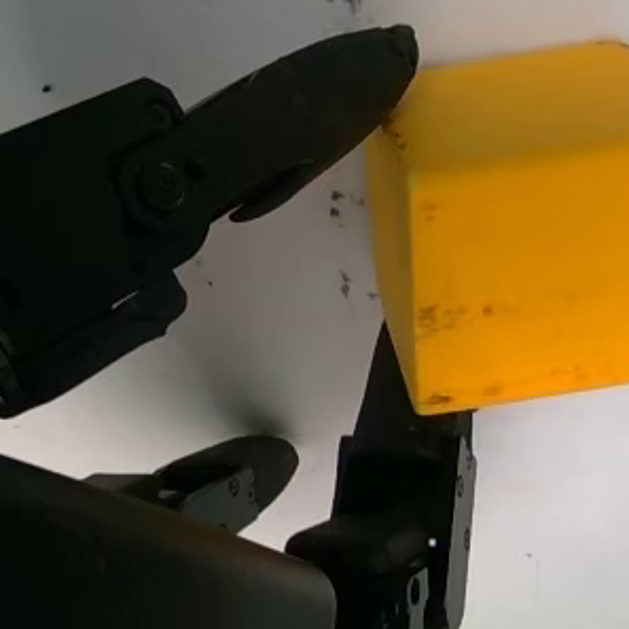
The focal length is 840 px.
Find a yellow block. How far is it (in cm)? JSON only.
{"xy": [553, 214], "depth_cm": 12.1}
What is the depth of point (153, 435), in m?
0.242
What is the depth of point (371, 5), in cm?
15.3
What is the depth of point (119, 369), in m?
0.222
